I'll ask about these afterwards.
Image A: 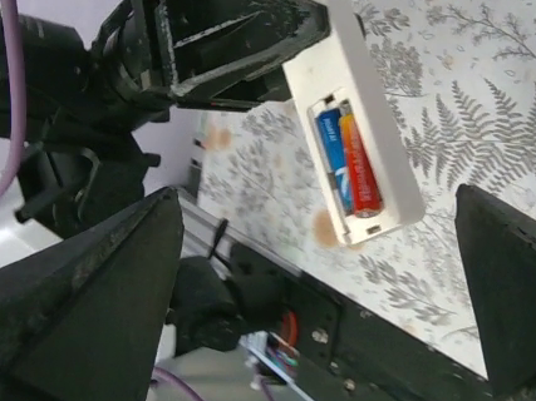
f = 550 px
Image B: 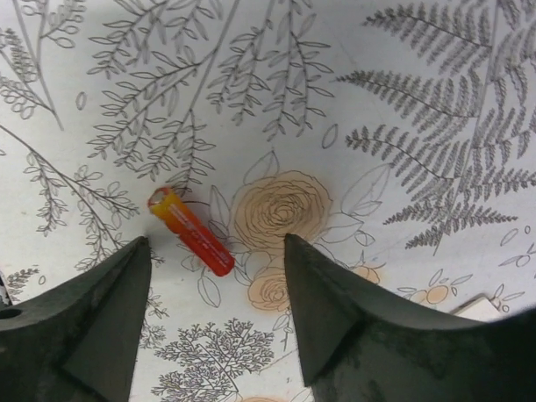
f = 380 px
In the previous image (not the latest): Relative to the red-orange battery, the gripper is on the left.
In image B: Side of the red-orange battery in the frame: left.
